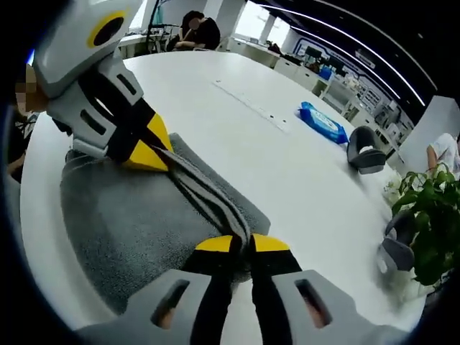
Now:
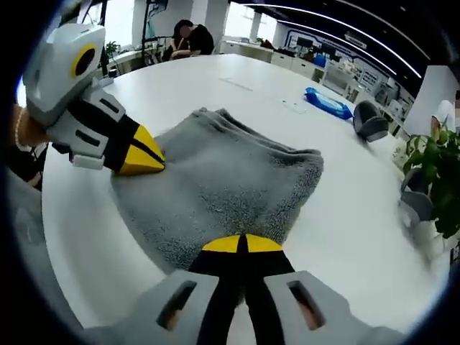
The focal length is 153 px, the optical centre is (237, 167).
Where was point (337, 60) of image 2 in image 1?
[343, 74]
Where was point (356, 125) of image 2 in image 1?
[350, 152]
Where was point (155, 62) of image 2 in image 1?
[158, 50]
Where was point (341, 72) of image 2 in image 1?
[345, 88]
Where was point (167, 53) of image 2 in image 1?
[173, 42]
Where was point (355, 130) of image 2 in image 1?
[347, 158]
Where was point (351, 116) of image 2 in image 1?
[346, 140]
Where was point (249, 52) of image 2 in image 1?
[254, 54]
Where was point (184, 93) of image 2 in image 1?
[160, 95]
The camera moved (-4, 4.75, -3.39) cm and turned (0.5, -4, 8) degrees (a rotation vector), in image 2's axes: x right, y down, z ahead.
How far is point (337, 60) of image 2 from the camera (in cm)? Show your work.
Match in image 1: (343, 74)
Lens distortion: too large to triangulate
Depth by eye ≈ 344.8 cm
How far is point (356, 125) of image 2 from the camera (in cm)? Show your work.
Match in image 1: (350, 152)
Lens distortion: too large to triangulate
Depth by eye ≈ 35.9 cm
